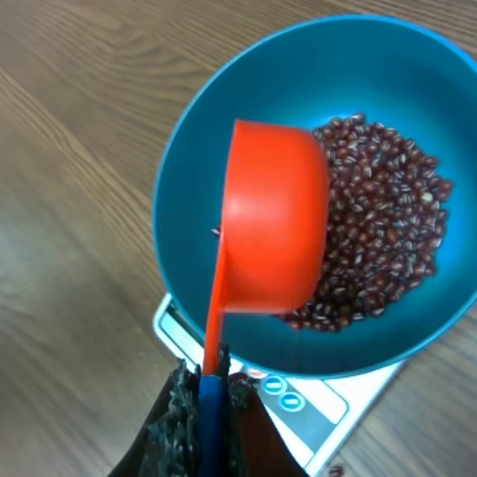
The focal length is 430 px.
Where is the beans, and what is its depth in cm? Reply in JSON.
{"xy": [383, 227], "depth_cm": 22.6}
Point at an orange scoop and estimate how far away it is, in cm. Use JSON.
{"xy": [273, 217], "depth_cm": 13.1}
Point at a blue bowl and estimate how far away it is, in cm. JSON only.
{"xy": [225, 92], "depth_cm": 23.9}
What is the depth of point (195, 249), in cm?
25.1
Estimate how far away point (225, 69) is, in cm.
22.8
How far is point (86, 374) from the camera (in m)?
0.371
